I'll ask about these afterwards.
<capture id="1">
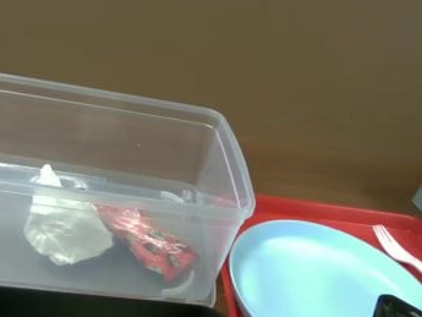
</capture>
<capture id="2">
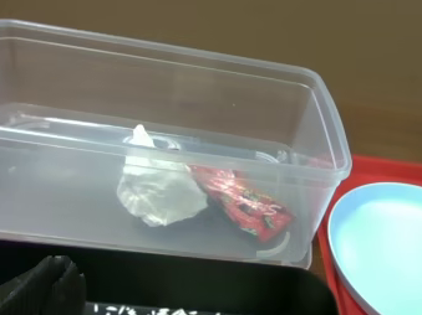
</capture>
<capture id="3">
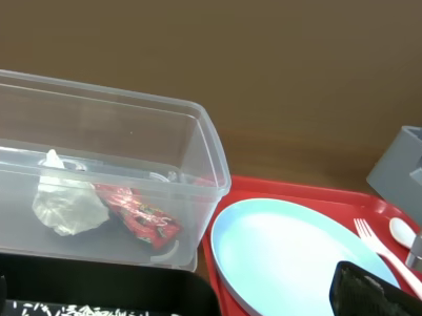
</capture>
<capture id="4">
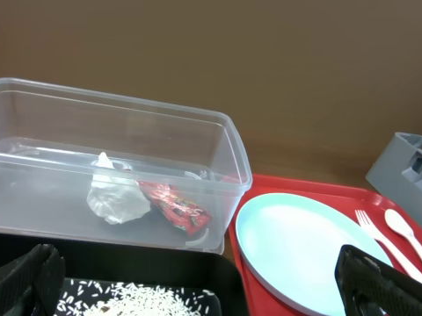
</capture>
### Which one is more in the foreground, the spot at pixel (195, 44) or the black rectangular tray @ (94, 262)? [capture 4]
The black rectangular tray @ (94, 262).

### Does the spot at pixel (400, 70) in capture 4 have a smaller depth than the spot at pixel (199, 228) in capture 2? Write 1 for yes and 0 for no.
0

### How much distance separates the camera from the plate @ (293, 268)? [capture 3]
36.0 cm.

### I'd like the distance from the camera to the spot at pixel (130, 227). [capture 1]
26.1 cm.

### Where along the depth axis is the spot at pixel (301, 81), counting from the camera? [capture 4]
60.4 cm.

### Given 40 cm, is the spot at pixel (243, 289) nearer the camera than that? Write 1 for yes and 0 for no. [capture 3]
1

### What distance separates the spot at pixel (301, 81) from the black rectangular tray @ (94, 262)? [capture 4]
52.4 cm.

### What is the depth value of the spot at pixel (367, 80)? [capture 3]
66.1 cm.

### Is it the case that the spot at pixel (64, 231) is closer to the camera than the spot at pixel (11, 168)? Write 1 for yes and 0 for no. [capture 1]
1

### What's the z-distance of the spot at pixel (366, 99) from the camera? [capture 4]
64.1 cm.

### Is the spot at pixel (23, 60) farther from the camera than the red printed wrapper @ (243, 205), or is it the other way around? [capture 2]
The spot at pixel (23, 60).

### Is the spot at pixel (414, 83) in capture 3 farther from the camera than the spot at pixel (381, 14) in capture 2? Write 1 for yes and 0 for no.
1

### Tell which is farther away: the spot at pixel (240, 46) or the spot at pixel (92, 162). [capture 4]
The spot at pixel (240, 46).

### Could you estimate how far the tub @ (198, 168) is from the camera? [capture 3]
36.1 cm.

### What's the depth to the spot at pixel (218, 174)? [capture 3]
29.8 cm.

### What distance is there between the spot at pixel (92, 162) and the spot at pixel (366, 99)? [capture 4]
58.2 cm.

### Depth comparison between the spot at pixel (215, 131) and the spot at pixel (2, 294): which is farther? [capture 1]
The spot at pixel (215, 131).

